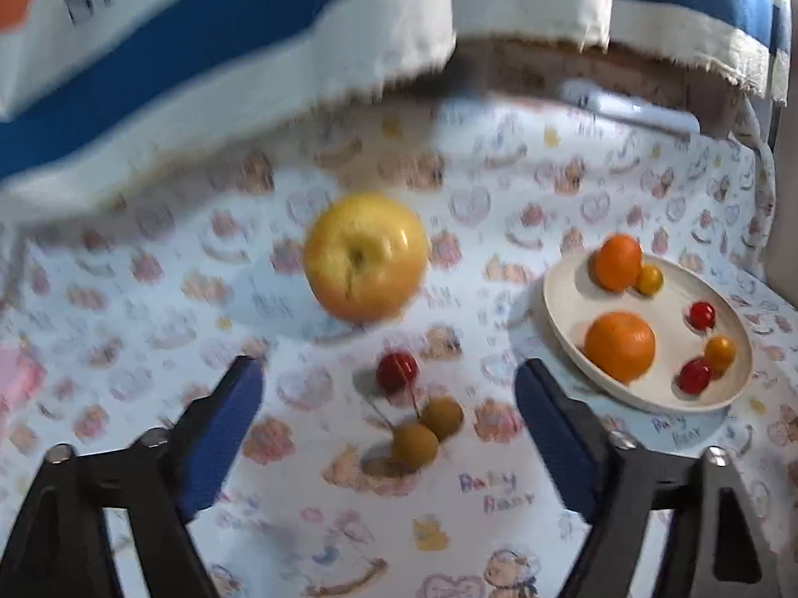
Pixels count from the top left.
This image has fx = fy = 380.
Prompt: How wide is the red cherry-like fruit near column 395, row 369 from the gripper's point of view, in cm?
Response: Around 2.6 cm across.

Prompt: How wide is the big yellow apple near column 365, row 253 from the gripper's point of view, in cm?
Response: Around 8.2 cm across.

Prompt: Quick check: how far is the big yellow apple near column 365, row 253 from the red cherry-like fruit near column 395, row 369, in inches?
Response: That's roughly 3.0 in.

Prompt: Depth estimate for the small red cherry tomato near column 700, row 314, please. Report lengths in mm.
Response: I'd say 235 mm.

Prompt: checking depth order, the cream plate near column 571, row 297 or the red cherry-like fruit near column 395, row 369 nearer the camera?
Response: That would be the red cherry-like fruit.

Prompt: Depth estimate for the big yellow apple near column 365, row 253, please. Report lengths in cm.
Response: The big yellow apple near column 365, row 253 sits about 24.4 cm away.

